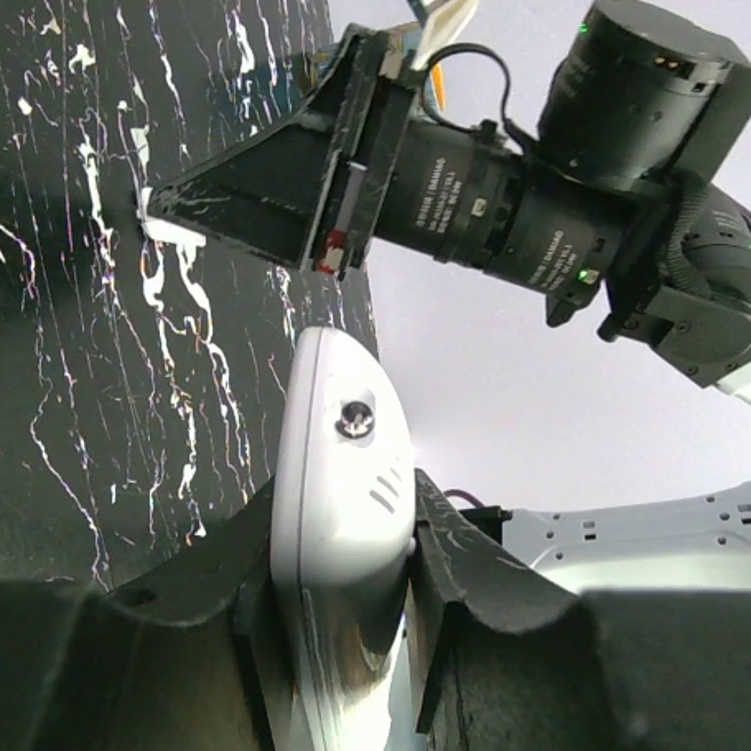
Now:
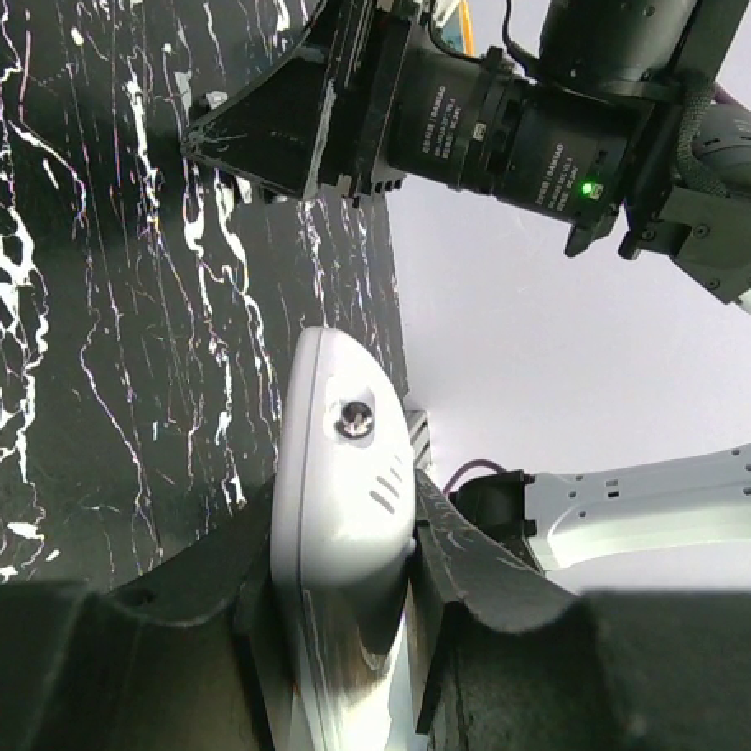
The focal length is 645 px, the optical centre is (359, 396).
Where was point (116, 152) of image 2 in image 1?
[67, 217]
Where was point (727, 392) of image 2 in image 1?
[702, 413]
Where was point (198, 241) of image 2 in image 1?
[158, 295]
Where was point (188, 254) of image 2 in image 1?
[147, 310]
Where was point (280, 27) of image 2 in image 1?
[244, 69]
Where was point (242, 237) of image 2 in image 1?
[206, 286]
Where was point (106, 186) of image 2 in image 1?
[57, 253]
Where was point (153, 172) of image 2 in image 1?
[109, 231]
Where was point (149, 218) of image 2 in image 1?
[104, 279]
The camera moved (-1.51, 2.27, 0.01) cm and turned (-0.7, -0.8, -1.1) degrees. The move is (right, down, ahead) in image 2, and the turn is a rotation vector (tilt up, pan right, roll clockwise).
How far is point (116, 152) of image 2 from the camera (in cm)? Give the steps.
In image 1: (67, 217)
Lens distortion: small
With the camera's turn undone = (67, 217) rotated by (0.7, 0.8, 1.1) degrees = (80, 204)
Disparity in y = 204 - 152 = 52 px
Pixels from centre = 204 - 396 = -192 px
Depth = (focal length * move down - pixels from centre * move ahead) / disparity = (645 * 2.27 - (-192) * 0.01) / 52 = (1464.15 - (-1.92)) / 52 = 1466.07 / 52 = 28.2 cm
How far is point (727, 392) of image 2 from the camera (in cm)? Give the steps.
In image 1: (702, 413)
Lens distortion: small
With the camera's turn undone = (702, 413) rotated by (0.7, 0.8, 1.1) degrees = (713, 412)
Disparity in y = 412 - 392 = 20 px
Pixels from centre = 412 - 396 = 16 px
Depth = (focal length * move down - pixels from centre * move ahead) / disparity = (645 * 2.27 - 16 * 0.01) / 20 = (1464.15 - 0.16) / 20 = 1463.99 / 20 = 73.2 cm
